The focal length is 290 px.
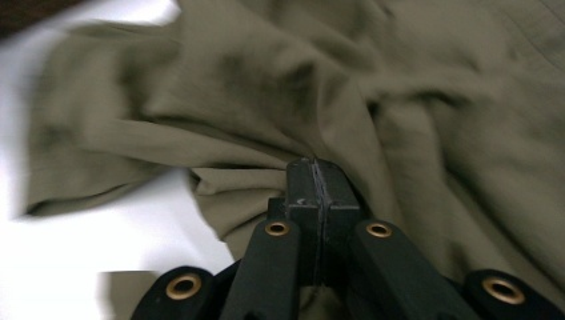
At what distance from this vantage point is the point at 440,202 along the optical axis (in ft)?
0.316

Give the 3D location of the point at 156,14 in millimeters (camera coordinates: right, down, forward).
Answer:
(-118, -137, 270)

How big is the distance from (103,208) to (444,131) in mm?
187

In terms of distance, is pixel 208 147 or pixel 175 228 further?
pixel 175 228

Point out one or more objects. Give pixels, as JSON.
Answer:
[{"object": "cloth", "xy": [267, 86]}]

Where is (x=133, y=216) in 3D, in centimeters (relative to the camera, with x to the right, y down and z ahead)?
(-8.6, 3.3, 16.8)

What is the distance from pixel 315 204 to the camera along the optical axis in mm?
78

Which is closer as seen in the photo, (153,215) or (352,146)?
(352,146)

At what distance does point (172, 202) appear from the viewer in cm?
17.0

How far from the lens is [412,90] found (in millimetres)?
122

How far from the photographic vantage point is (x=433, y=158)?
3.99 inches

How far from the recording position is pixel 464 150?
0.113 m

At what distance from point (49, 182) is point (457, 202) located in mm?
219

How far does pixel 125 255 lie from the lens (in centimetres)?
15.7

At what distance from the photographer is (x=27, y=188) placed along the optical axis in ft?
0.589

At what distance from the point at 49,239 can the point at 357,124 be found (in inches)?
7.19

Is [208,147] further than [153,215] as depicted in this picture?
No

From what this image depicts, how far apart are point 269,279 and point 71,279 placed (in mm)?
154
